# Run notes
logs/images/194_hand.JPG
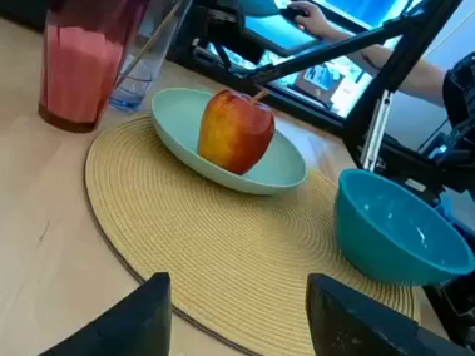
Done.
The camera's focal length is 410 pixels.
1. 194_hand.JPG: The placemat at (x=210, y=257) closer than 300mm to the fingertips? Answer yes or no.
yes
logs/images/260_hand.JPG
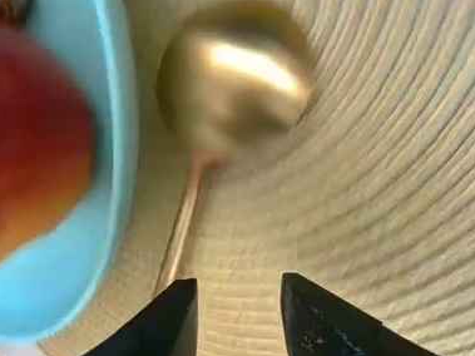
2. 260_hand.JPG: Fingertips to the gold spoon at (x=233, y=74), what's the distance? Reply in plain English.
Straight-line range from the fingertips to the gold spoon at (x=233, y=74): 57mm.
